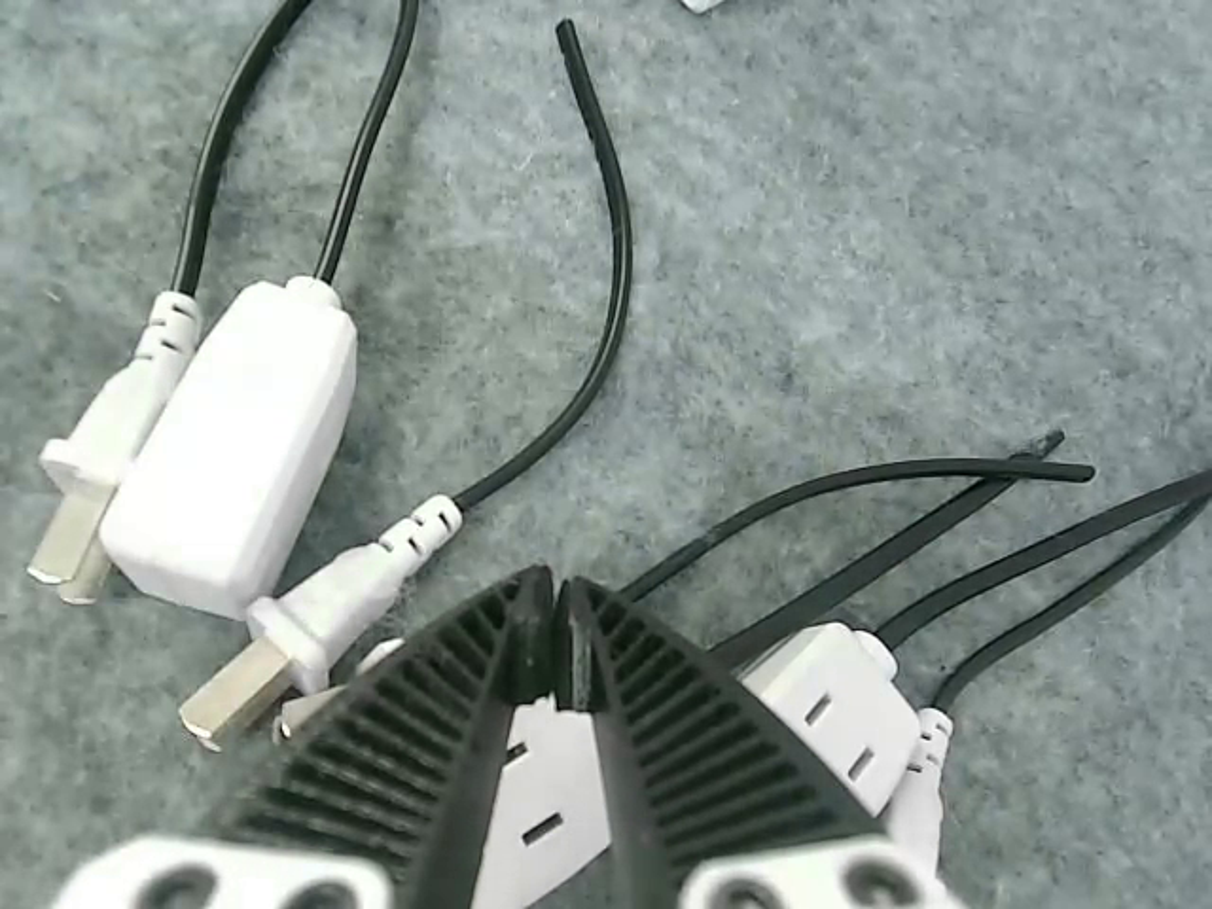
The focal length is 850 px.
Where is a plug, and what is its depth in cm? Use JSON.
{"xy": [86, 463], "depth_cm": 12.8}
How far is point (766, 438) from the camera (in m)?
0.185
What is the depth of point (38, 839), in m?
0.128
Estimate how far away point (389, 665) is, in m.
0.102
